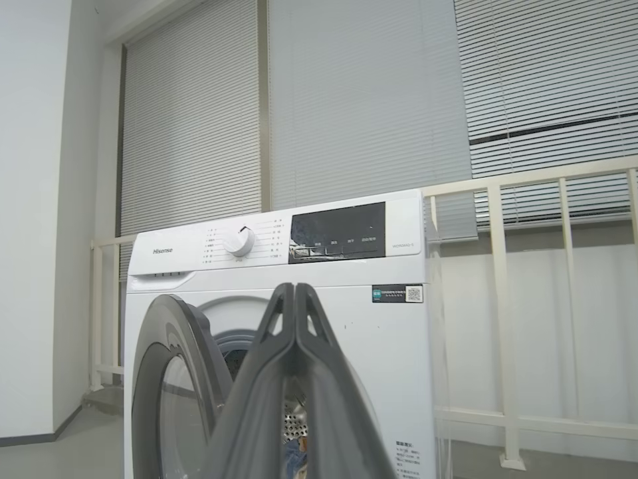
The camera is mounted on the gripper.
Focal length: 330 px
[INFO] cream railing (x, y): <565, 179>
